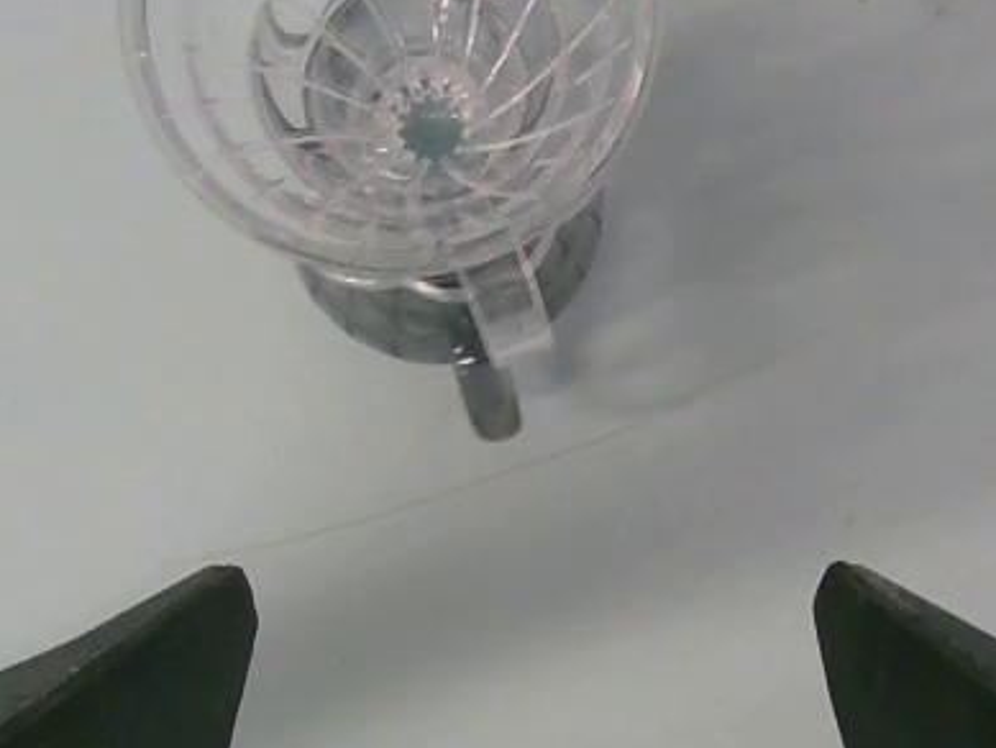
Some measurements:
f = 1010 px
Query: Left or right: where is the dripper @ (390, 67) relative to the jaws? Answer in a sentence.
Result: With respect to the fingers, the dripper @ (390, 67) is located on the left.
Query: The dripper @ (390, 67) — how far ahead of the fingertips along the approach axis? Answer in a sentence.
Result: The forward distance from the fingertips along the approach axis to the dripper @ (390, 67) is 166 millimeters.
